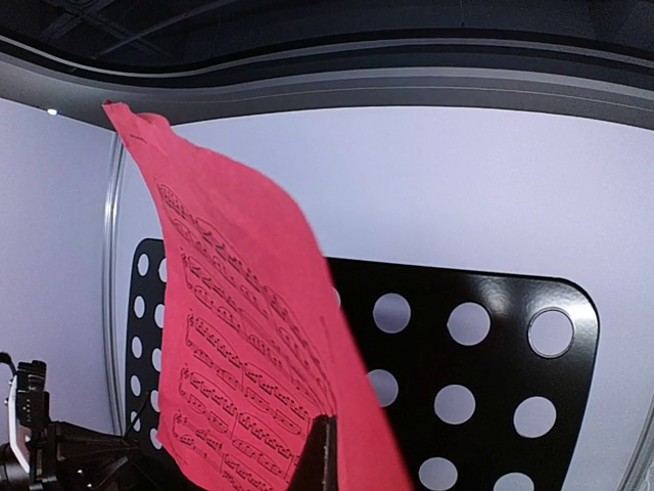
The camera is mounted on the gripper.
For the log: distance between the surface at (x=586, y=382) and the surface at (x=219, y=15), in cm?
313.6 cm
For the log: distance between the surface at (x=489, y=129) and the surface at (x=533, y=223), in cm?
15.1 cm
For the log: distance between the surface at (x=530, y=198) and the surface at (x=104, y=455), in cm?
58.2 cm
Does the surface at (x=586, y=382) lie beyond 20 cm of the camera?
No
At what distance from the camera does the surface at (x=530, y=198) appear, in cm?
43.5 cm
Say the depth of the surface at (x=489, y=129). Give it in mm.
457 mm
